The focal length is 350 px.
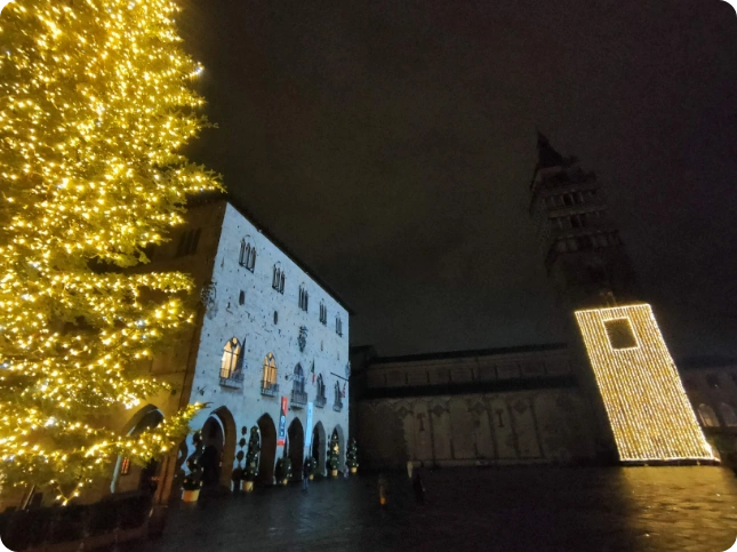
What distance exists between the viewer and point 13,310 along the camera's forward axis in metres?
6.14

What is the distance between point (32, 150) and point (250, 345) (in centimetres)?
1696

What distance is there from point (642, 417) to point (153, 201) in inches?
1312

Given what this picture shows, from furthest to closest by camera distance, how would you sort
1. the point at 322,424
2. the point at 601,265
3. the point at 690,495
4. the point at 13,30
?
the point at 601,265 > the point at 322,424 > the point at 690,495 > the point at 13,30

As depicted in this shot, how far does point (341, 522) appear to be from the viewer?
31.8 feet

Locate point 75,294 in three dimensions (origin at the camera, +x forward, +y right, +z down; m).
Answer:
(7.92, -6.61, 0.41)

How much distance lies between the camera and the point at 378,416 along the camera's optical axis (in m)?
39.2

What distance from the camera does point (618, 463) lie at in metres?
27.4

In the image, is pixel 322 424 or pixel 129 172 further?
pixel 322 424

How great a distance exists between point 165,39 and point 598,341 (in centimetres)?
3366

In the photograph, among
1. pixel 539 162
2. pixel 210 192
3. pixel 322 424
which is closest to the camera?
pixel 210 192

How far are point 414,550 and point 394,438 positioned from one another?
3332 cm

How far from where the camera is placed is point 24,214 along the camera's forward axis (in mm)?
6230

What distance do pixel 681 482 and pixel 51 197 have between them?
2352 centimetres

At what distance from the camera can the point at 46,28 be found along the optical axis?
6086 millimetres

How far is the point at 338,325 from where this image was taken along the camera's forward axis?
36.1 meters

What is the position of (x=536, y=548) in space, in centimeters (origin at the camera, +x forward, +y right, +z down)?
(657, 315, 510)

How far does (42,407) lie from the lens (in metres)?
6.59

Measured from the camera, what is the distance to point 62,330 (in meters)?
20.0

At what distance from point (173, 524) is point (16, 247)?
887 centimetres

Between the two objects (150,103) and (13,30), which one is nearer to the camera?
(13,30)

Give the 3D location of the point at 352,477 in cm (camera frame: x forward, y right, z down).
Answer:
(2800, -128, 1607)

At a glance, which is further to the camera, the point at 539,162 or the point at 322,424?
the point at 539,162
